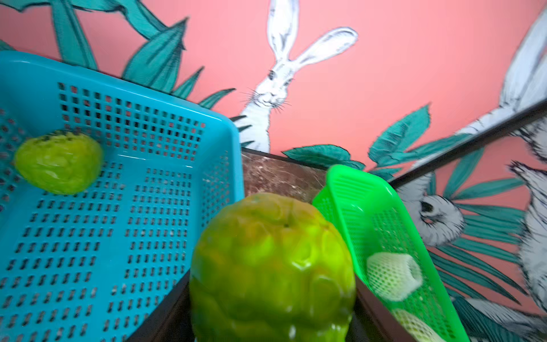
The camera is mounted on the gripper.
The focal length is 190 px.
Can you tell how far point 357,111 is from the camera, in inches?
approx. 17.3 inches
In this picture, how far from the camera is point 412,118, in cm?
approx. 49.4 centimeters
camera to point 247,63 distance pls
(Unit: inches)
approx. 12.1 inches
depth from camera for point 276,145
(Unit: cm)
approx. 48.3 centimeters
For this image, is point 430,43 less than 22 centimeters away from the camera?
no
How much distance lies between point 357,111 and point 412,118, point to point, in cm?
approx. 17.6 centimeters
